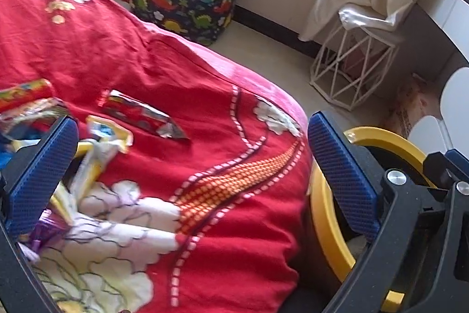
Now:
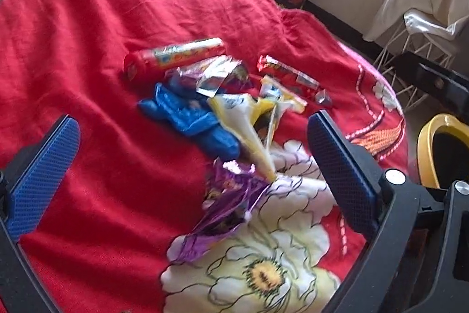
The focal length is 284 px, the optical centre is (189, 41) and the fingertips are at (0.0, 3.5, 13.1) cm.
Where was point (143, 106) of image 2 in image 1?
out of view
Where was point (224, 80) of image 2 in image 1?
[33, 124]
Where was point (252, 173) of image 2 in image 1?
[45, 217]
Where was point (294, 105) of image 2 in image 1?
[119, 145]
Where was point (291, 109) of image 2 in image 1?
[118, 150]
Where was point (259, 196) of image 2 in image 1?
[52, 239]
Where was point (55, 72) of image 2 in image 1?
out of view
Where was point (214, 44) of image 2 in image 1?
[40, 85]
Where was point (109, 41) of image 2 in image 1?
out of view
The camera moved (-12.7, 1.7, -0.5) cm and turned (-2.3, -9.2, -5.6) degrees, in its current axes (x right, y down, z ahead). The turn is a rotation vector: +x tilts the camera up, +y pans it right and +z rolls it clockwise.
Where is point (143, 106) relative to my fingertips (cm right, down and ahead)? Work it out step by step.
Match in image 1: out of view, so can't triangulate
Estimated depth ≈ 19.5 cm
Right of the camera = (x - centre x) · depth / focal length = (143 - 189) · 19.5 / 284 = -3.2 cm
Down from the camera = (y - centre y) · depth / focal length = (106 - 41) · 19.5 / 284 = 4.5 cm
From the fingertips = (right, down, depth) - fingertips = (-3.2, 4.5, 19.5) - (0.0, 3.5, 13.1) = (-3.2, 1.0, 6.4) cm
Between the fingers? no
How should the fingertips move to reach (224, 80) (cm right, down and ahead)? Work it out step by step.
Match in image 1: (33, 124)
Lens distortion: too large to triangulate
Estimated depth ≈ 22.4 cm
Right of the camera = (x - centre x) · depth / focal length = (224 - 189) · 22.4 / 284 = 2.8 cm
Down from the camera = (y - centre y) · depth / focal length = (80 - 41) · 22.4 / 284 = 3.1 cm
From the fingertips = (right, down, depth) - fingertips = (2.8, 3.1, 22.4) - (0.0, 3.5, 13.1) = (2.8, -0.4, 9.3) cm
Between the fingers? no
